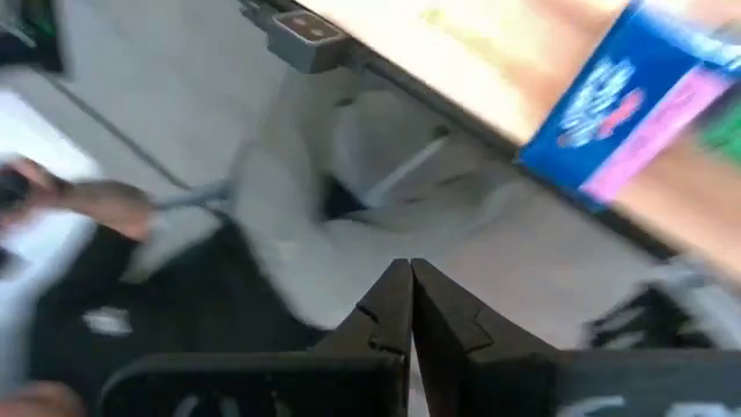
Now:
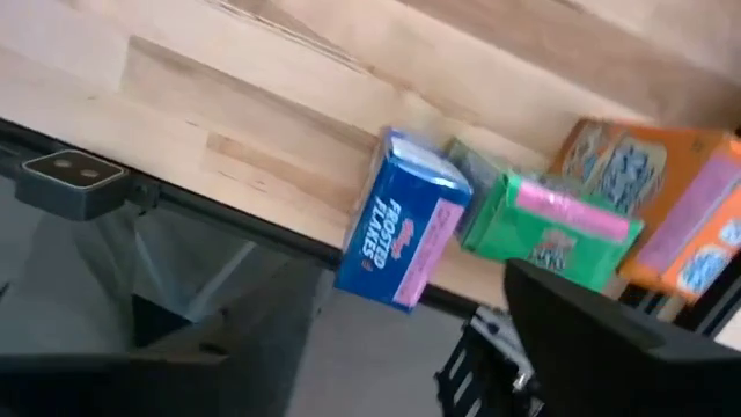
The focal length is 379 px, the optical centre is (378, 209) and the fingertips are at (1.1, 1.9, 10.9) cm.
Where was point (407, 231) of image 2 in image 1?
[633, 101]
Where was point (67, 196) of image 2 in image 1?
[302, 48]
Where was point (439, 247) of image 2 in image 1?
[668, 132]
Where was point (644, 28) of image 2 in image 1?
out of view
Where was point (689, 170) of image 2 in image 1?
out of view
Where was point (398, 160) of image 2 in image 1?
[640, 18]
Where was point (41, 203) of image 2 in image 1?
[283, 53]
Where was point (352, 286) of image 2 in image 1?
[539, 161]
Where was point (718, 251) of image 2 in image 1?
out of view
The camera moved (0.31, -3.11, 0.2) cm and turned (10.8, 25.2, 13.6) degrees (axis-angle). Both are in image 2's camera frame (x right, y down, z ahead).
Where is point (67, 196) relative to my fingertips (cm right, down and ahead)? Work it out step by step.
Match in image 1: (302, 48)
Lens distortion: small
Without the rotation = (302, 48) rotated by (-10.8, -25.2, -13.6) degrees = (73, 148)
Parallax in y = 148 − 196 = -48 px
Pixels from centre = 148 − 209 = -61 px
Depth = (focal length × move down − pixels from centre × move ahead) ÷ parallax = (379 × (-3.11) − (-61) × 0.2) ÷ (-48) = (-1178.69 − (-12.2)) ÷ (-48) = -1166.49 ÷ (-48) = 24.3 cm
Right of the camera ≈ -20.3 cm
Down from the camera ≈ -0.9 cm
Offset = (right, down, depth) − fingertips = (-20.3, -0.9, 24.3) − (1.1, 1.9, 10.9) = (-21.4, -2.8, 13.4) cm
Between the fingers? no
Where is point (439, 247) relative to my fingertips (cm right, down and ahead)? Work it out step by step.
Match in image 1: (668, 132)
Lens distortion: small
Without the rotation = (668, 132) rotated by (-10.8, -25.2, -13.6) degrees = (445, 177)
Parallax in y = 177 − 247 = -70 px
Pixels from centre = 177 − 209 = -32 px
Depth = (focal length × move down − pixels from centre × move ahead) ÷ parallax = (379 × (-3.11) − (-32) × 0.2) ÷ (-70) = (-1178.69 − (-6.4)) ÷ (-70) = -1172.29 ÷ (-70) = 16.7 cm
Right of the camera = (x − centre x) × depth ÷ focal length = (439 − 378) × 16.7 ÷ 379 = 2.7 cm
Down from the camera = (y − centre y) × depth ÷ focal length = (247 − 209) × 16.7 ÷ 379 = 1.7 cm
Offset = (right, down, depth) − fingertips = (2.7, 1.7, 16.7) − (1.1, 1.9, 10.9) = (1.6, -0.2, 5.8) cm
Between the fingers? no
